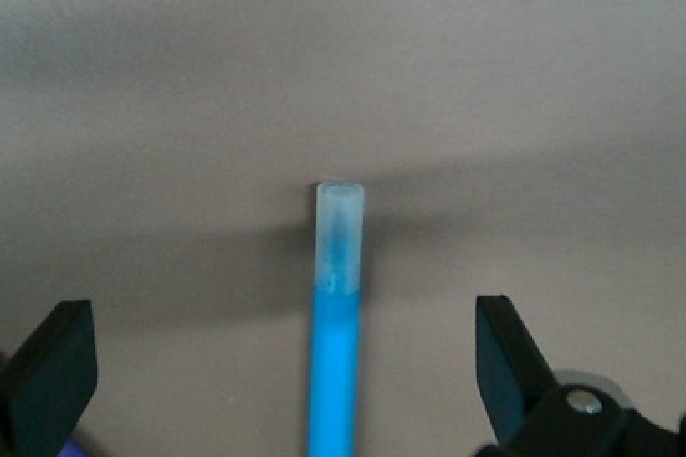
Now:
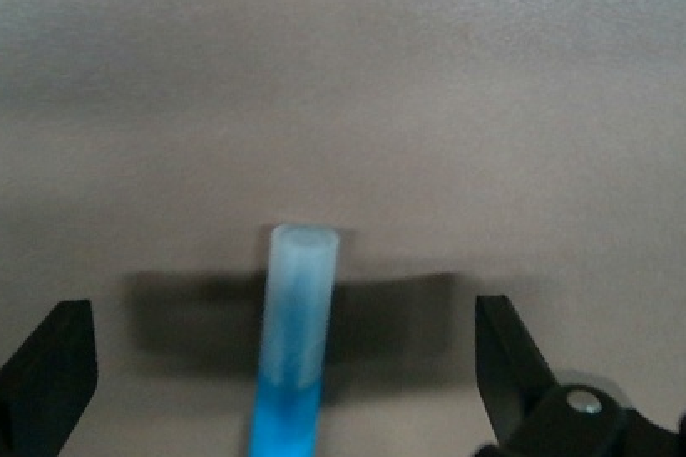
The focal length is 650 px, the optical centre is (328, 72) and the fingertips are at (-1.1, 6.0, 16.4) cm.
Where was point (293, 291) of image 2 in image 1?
[334, 229]
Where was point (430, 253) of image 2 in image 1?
[445, 196]
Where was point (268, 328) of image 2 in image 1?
[319, 258]
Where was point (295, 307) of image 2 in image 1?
[336, 241]
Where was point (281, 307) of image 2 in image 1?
[327, 241]
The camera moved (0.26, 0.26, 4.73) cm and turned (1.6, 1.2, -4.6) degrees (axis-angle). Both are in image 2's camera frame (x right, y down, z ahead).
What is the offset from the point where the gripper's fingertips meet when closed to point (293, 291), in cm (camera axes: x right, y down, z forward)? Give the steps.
In image 1: (334, 229)
Lens distortion: small
Corrected for the turn = (334, 229) rotated by (-1.6, -1.2, 4.6) degrees = (307, 248)
Disparity in y = 248 - 291 = -43 px
Pixels from centre = 248 - 72 = 176 px
Depth = (focal length * move down - pixels from centre * move ahead) / disparity = (650 * 0.26 - 176 * 4.73) / (-43) = (169 - 832.48) / (-43) = -663.48 / (-43) = 15.4 cm
Right of the camera = (x - centre x) * depth / focal length = (293 - 328) * 15.4 / 650 = -0.8 cm
Down from the camera = (y - centre y) * depth / focal length = (291 - 72) * 15.4 / 650 = 5.2 cm
From the fingertips = (right, down, depth) - fingertips = (-0.8, 5.2, 15.4) - (-1.1, 6.0, 16.4) = (0.3, -0.8, -1.0) cm
Between the fingers? yes
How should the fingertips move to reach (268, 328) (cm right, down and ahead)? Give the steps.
In image 1: (319, 258)
Lens distortion: small
Corrected for the turn = (319, 258) rotated by (-1.6, -1.2, 4.6) degrees = (289, 276)
Disparity in y = 276 - 328 = -52 px
Pixels from centre = 276 - 72 = 204 px
Depth = (focal length * move down - pixels from centre * move ahead) / disparity = (650 * 0.26 - 204 * 4.73) / (-52) = (169 - 964.92) / (-52) = -795.92 / (-52) = 15.3 cm
Right of the camera = (x - centre x) * depth / focal length = (268 - 328) * 15.3 / 650 = -1.4 cm
Down from the camera = (y - centre y) * depth / focal length = (328 - 72) * 15.3 / 650 = 6.0 cm
From the fingertips = (right, down, depth) - fingertips = (-1.4, 6.0, 15.3) - (-1.1, 6.0, 16.4) = (-0.3, 0.0, -1.1) cm
Between the fingers? yes
